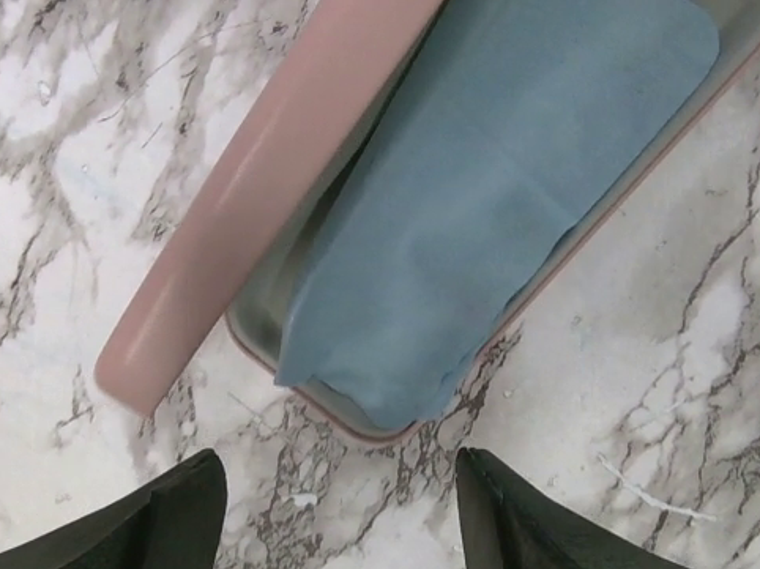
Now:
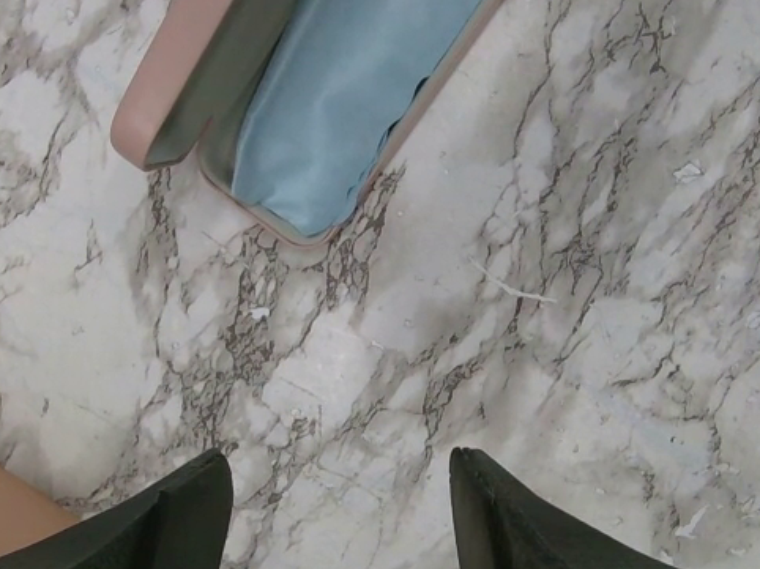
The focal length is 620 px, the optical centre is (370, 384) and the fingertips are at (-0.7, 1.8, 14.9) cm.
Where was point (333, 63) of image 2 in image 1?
[430, 194]
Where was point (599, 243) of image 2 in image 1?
out of view
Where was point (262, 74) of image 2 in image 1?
[327, 209]
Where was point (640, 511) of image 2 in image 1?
out of view
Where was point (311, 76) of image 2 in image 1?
[399, 212]
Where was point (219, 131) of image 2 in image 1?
[256, 275]
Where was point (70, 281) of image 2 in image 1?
[51, 438]
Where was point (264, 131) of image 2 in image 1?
[325, 287]
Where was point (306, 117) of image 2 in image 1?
[384, 264]
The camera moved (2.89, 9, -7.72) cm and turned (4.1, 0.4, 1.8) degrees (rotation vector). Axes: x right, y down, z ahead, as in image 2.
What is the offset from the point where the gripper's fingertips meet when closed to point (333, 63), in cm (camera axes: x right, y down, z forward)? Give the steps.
Same point in image 1: (430, 194)
Lens distortion: small
With the camera's turn undone = (430, 194) rotated by (-4.1, -0.4, -1.8) degrees = (419, 240)
Shift in y = 240 − 63 = 177 px
Pixels from centre = 240 − 384 = -144 px
Depth = (focal length × move down − pixels from centre × move ahead) / shift = (620 × 9 − (-144) × (-7.72)) / 177 = (5580 − 1111.68) / 177 = 4468.32 / 177 = 25.2 cm
Right of the camera = (x − centre x) × depth / focal length = (333 − 370) × 25.2 / 620 = -1.5 cm
Down from the camera = (y − centre y) × depth / focal length = (63 − 384) × 25.2 / 620 = -13.0 cm
From the fingertips = (right, down, depth) − fingertips = (-1.5, -13.0, 25.2) − (-0.7, 1.8, 14.9) = (-0.8, -14.8, 10.3) cm
Would the fingertips close on that exact spot? no
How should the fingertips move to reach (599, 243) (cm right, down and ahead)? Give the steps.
Same point in image 1: out of view, so can't triangulate
Depth ≈ 26.2 cm
Right of the camera = (x − centre x) × depth / focal length = (599 − 370) × 26.2 / 620 = 9.7 cm
Down from the camera = (y − centre y) × depth / focal length = (243 − 384) × 26.2 / 620 = -6.0 cm
From the fingertips = (right, down, depth) − fingertips = (9.7, -6.0, 26.2) − (-0.7, 1.8, 14.9) = (10.4, -7.8, 11.3) cm
Would the fingertips close on that exact spot? no
